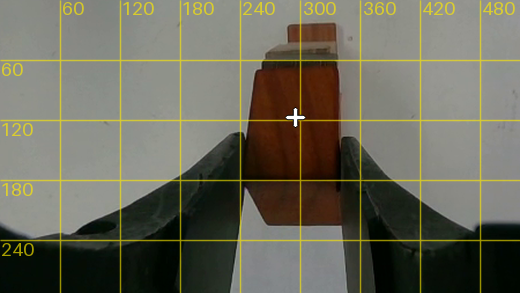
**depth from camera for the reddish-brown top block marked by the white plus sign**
6.0 in.

